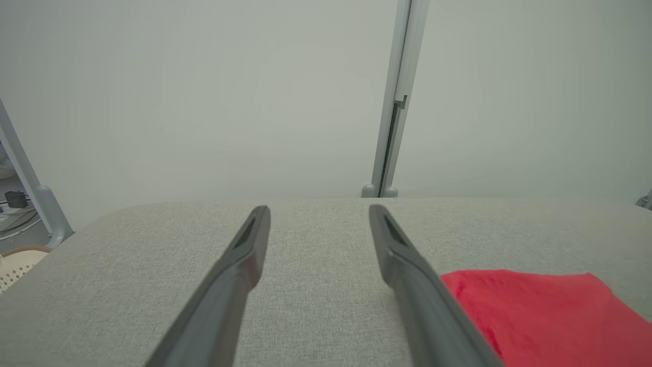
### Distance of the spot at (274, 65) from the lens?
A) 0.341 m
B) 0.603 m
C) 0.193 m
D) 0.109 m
B) 0.603 m

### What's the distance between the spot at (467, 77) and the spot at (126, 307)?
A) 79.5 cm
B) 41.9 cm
A) 79.5 cm

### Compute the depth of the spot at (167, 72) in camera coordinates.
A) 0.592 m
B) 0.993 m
A) 0.592 m

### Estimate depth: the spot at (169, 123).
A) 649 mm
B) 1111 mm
A) 649 mm

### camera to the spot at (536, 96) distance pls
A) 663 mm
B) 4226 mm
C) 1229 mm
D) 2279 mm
A) 663 mm

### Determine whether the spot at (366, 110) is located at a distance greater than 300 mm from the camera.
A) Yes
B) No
A) Yes

